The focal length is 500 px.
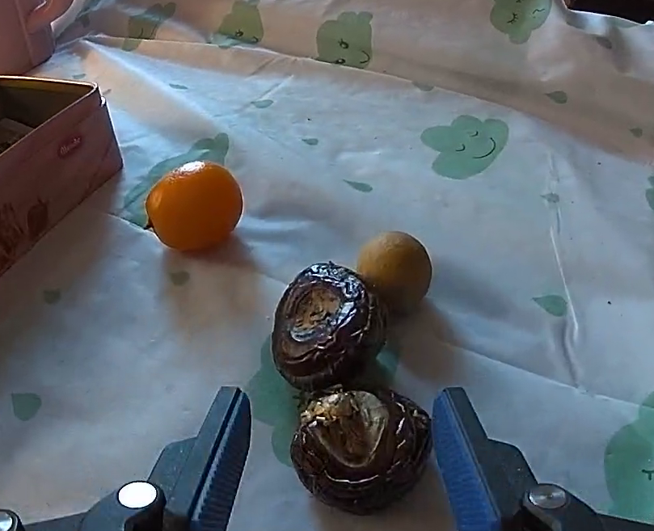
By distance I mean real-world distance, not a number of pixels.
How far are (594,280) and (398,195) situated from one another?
0.093 m

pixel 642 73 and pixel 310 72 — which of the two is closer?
pixel 642 73

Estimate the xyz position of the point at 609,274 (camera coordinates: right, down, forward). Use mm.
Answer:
(114, 3, 178)

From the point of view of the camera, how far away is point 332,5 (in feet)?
1.075

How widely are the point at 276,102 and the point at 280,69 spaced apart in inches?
1.80

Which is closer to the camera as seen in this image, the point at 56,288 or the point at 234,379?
the point at 234,379

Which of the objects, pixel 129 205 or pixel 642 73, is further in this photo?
pixel 642 73

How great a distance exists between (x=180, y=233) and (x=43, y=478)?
0.342 feet

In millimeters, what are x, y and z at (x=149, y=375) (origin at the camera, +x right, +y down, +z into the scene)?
(-60, 37, 157)

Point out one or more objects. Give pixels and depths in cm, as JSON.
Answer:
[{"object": "dark fruit", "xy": [361, 452], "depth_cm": 11.4}, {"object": "cloth", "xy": [495, 216], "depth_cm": 20.6}]

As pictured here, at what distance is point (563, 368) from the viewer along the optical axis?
5.92 inches

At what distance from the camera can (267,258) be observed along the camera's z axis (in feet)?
0.637

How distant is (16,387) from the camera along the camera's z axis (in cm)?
15.2

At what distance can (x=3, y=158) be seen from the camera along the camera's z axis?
0.181m

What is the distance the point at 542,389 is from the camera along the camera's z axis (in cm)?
14.5

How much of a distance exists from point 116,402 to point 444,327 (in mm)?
114

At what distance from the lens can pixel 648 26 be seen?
0.265m

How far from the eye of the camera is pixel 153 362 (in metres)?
0.160
